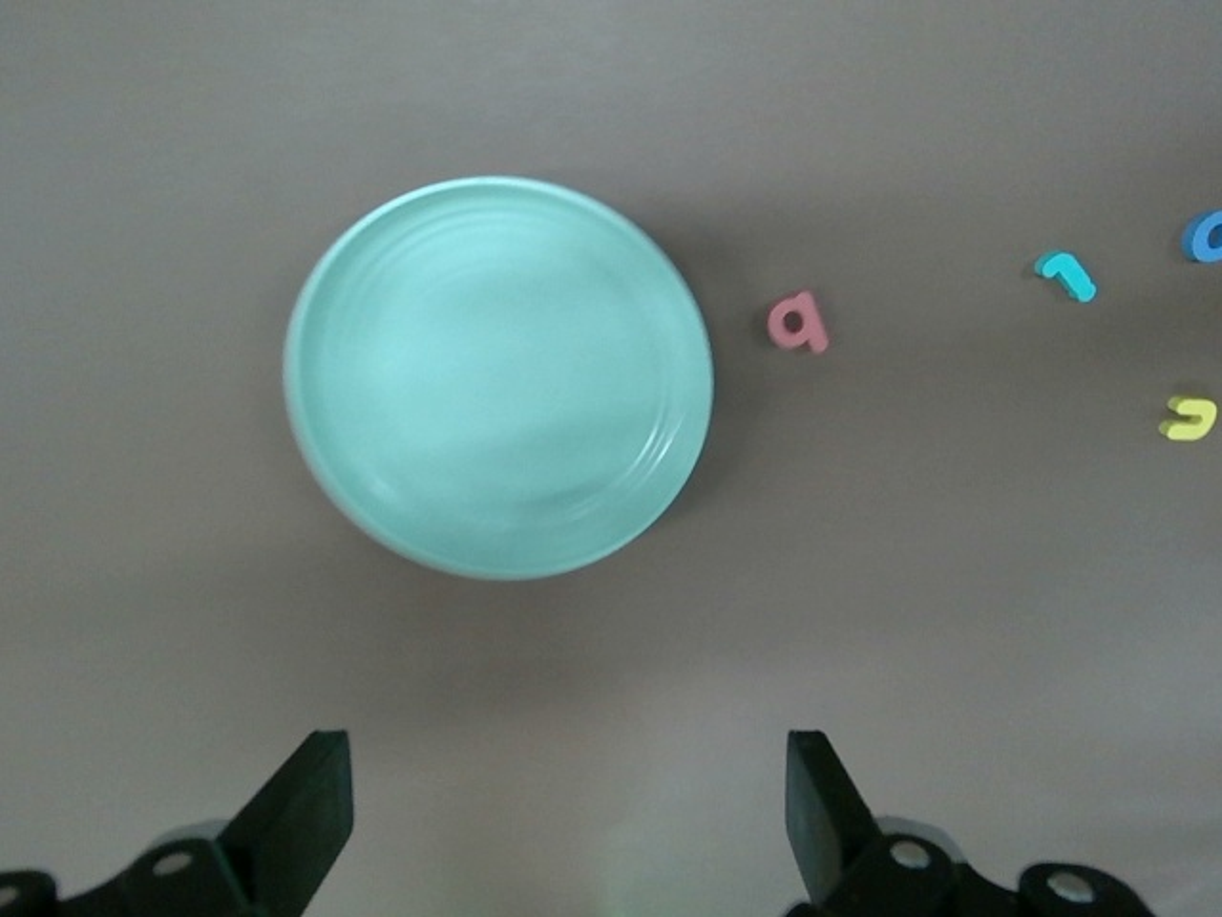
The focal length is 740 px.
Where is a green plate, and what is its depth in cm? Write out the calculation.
Location: (499, 377)
Endpoints: (285, 379), (713, 379)
Size in the image = 713 - 285 = 428 px
Actual size ~ 19.7 cm
Distance = focal length * actual size / size in the image = 740 * 19.7 / 428 = 34.1 cm
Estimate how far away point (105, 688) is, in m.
0.43
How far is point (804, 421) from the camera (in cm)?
39.0
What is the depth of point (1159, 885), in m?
0.56
